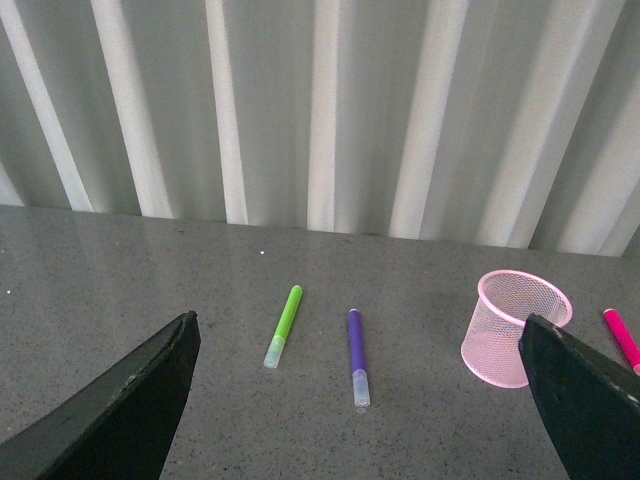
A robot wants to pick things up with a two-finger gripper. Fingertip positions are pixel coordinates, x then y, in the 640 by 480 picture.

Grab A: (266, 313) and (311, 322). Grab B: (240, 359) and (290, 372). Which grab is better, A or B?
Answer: A

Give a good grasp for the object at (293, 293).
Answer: [[272, 323], [300, 327]]

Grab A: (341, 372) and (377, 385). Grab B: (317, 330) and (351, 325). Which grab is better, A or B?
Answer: A

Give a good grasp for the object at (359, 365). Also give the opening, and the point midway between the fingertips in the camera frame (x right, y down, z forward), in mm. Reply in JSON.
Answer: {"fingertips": [[341, 354], [373, 355]], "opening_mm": 37, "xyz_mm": [43, 124, 456]}

